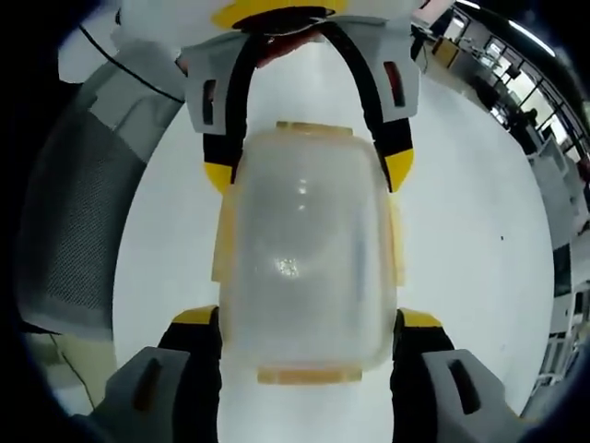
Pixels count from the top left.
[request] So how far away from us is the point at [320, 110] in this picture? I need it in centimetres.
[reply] Around 24.5cm.
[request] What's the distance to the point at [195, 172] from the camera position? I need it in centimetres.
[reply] That's 20.2cm.
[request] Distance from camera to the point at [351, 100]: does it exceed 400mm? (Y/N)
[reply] N.
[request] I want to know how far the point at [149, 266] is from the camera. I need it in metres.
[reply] The point at [149, 266] sits about 0.164m away.
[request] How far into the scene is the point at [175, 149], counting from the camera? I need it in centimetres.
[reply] 21.1cm from the camera.
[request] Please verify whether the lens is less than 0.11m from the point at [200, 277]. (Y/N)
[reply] N.
